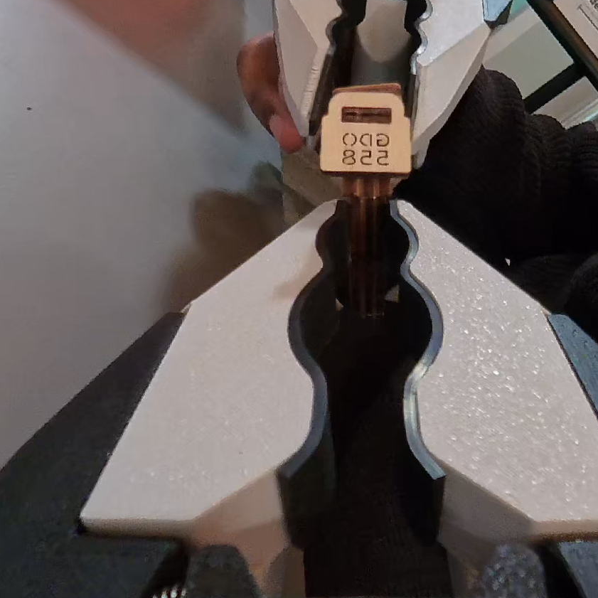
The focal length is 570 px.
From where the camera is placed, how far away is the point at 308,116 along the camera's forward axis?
0.499 ft

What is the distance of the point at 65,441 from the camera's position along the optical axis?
7.9 cm

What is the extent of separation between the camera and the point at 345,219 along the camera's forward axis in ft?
0.395

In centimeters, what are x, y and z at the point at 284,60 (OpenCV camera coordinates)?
(-0.4, -7.1, 16.6)

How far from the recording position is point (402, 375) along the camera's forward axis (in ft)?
0.931

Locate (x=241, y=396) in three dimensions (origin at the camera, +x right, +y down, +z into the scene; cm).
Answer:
(-0.7, 1.3, 8.2)

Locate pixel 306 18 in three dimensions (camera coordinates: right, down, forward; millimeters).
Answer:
(3, -87, 171)

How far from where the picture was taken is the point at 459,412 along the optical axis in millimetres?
76

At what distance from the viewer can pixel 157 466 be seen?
75mm

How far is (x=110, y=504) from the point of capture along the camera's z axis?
71mm

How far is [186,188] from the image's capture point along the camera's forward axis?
0.234 meters

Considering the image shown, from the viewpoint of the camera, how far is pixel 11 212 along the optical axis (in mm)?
170

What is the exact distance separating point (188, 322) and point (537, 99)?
31.62 inches
